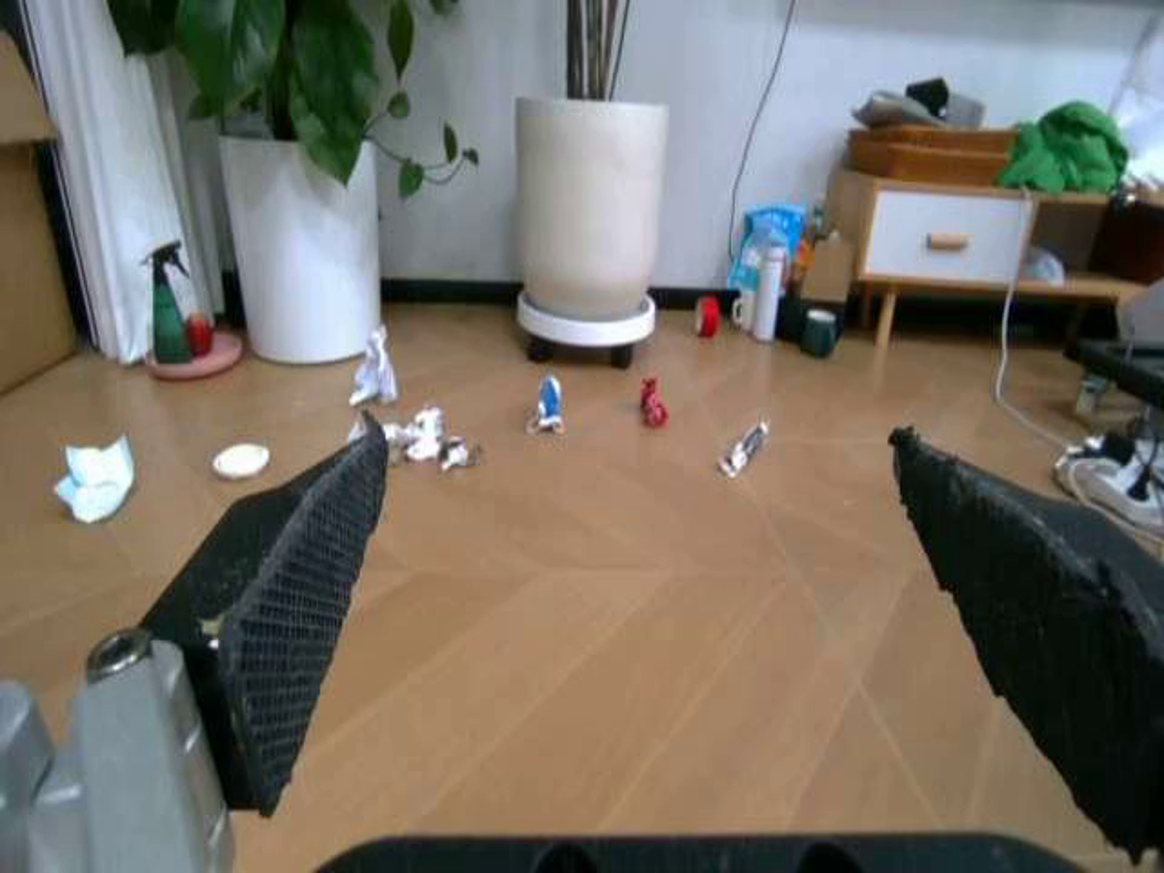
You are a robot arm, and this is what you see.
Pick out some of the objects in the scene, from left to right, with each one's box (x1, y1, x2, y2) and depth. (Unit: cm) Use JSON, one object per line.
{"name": "crumpled white tissue", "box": [55, 435, 135, 524], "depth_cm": 96.1}
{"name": "green spray bottle", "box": [142, 240, 193, 364], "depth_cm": 137.1}
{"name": "white round lid", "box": [213, 444, 269, 480], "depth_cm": 106.9}
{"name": "white plant pot", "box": [220, 136, 380, 364], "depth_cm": 139.8}
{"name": "crumpled white tissue", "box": [349, 324, 398, 407], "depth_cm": 133.4}
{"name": "crumpled white tissue", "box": [406, 407, 444, 462], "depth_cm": 117.1}
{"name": "white plant pot", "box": [517, 98, 667, 320], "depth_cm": 139.1}
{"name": "blue wrapped candy", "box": [526, 375, 566, 435], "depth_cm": 128.0}
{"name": "red wrapped candy", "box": [640, 378, 669, 427], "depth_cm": 130.5}
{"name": "red tape roll", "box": [695, 295, 720, 338], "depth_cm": 177.8}
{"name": "silver candy wrapper", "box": [718, 420, 769, 478], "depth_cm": 118.8}
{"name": "white thermos bottle", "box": [753, 246, 788, 342], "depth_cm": 172.5}
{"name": "dark green mug", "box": [800, 309, 838, 358], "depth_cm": 167.5}
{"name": "wooden cabinet", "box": [826, 169, 1144, 346], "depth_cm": 167.8}
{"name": "green cloth", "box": [998, 102, 1128, 193], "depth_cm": 167.1}

